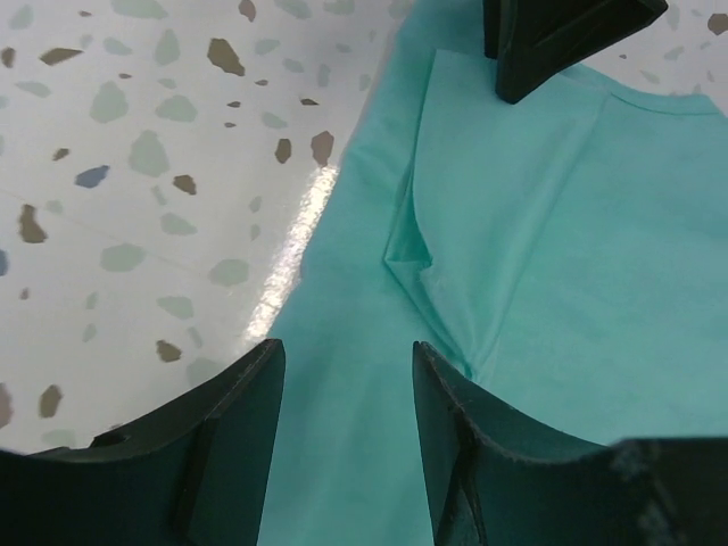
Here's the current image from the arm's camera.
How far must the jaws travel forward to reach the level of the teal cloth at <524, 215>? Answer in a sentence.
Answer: In the pointing direction, the distance still to close between the jaws and the teal cloth at <524, 215> is 0.110 m.
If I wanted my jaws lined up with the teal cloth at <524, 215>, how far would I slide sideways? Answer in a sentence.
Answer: The lateral offset of the teal cloth at <524, 215> from the gripper fingertips is 0.095 m right.
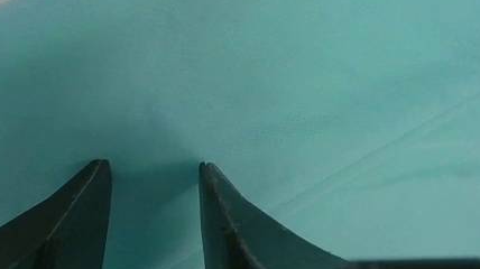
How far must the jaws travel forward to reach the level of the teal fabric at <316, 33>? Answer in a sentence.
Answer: In the pointing direction, the distance still to close between the jaws and the teal fabric is 0.042 m.
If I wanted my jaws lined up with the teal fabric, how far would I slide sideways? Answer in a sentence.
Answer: The lateral offset of the teal fabric from the gripper fingertips is 0.059 m right.
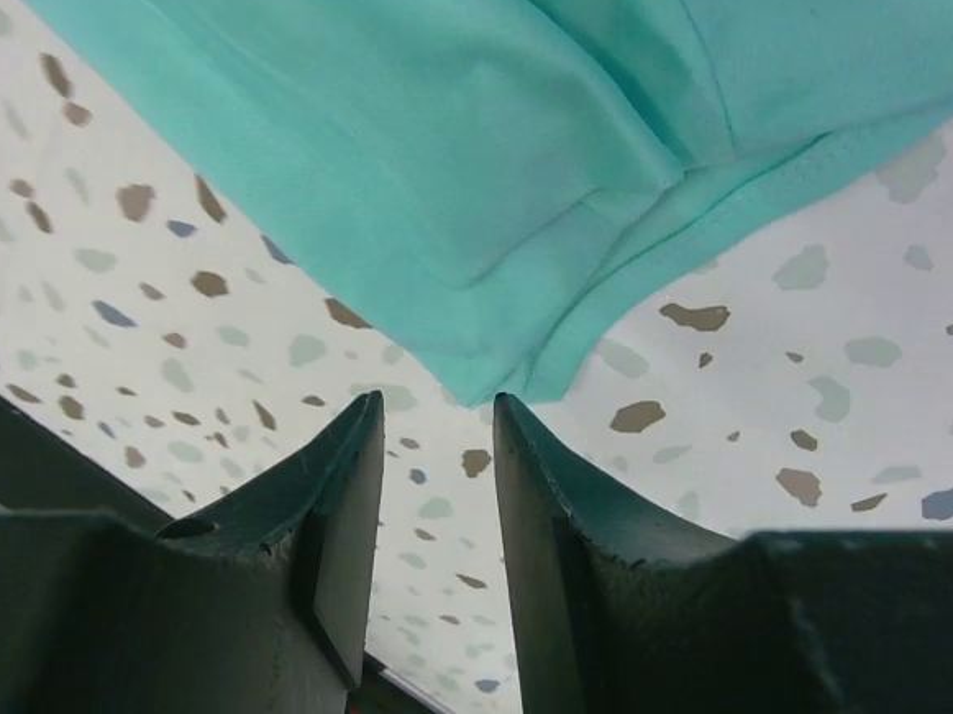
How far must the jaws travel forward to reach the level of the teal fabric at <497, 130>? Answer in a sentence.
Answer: In the pointing direction, the distance still to close between the jaws and the teal fabric is 0.059 m.
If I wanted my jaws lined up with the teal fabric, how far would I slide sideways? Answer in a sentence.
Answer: The lateral offset of the teal fabric from the gripper fingertips is 0.015 m right.
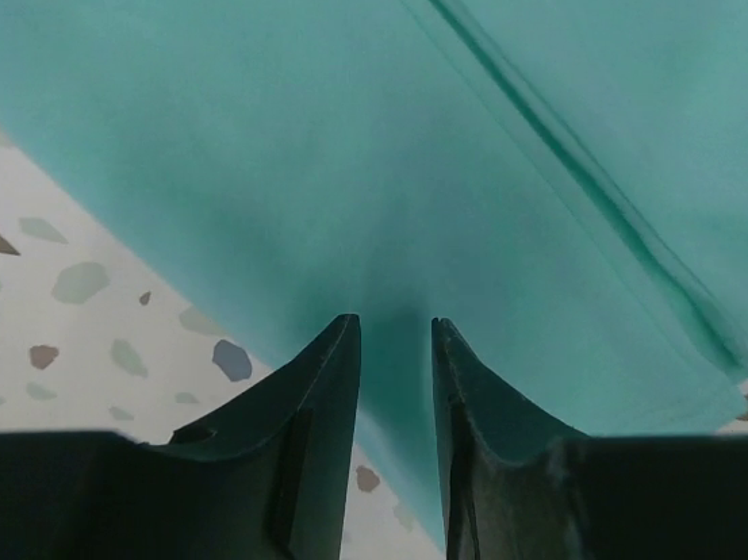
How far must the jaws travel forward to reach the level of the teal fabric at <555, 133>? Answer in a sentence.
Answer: In the pointing direction, the distance still to close between the jaws and the teal fabric at <555, 133> is 0.046 m.
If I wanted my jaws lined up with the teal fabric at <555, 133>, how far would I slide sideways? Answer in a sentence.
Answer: The lateral offset of the teal fabric at <555, 133> from the gripper fingertips is 0.047 m right.
